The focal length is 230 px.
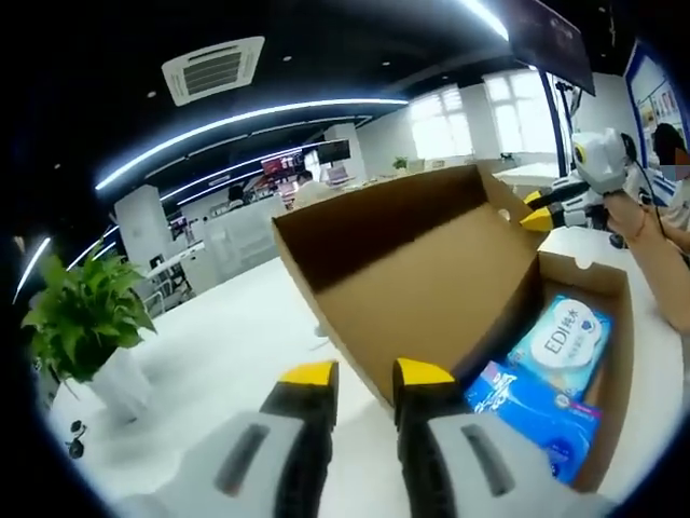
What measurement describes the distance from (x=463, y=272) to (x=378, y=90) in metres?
4.780

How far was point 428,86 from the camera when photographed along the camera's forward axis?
143.97 inches

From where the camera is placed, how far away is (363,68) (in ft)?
8.265

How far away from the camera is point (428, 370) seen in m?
0.099

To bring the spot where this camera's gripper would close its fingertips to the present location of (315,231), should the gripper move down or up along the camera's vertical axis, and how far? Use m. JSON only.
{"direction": "up", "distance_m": 0.077}

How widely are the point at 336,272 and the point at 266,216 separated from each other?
3.103ft

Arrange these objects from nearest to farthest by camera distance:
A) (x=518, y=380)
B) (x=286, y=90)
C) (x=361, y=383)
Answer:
(x=518, y=380)
(x=361, y=383)
(x=286, y=90)

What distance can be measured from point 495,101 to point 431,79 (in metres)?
1.340

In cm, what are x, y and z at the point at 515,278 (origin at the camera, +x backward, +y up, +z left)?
(-21.3, -1.9, -17.5)

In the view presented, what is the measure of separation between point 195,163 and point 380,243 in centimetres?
577.3

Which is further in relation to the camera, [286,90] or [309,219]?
[286,90]

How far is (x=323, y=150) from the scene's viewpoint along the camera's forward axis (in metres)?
3.291

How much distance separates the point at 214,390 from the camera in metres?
0.274

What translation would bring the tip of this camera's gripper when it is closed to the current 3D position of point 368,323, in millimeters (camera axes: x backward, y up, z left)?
(-47, 3, -8)

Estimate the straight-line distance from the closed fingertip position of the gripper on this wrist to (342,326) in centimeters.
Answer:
4.5

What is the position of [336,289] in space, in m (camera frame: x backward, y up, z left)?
(-0.187, -0.023, 0.020)

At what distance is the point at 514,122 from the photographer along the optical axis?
9.615 ft

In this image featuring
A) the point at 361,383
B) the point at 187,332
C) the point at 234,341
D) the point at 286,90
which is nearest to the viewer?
the point at 361,383

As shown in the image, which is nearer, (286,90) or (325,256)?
(325,256)

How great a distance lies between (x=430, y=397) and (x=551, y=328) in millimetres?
197

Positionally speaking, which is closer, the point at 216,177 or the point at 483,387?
the point at 483,387

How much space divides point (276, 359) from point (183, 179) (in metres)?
6.082

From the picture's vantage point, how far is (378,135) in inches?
216.73

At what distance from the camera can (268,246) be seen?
1.007 meters

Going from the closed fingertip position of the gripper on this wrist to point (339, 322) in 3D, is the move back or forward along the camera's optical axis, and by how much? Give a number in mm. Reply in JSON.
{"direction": "forward", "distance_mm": 45}

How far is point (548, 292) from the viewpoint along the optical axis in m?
0.238

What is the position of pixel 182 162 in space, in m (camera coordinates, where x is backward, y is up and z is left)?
(-3.420, 2.179, 3.898)
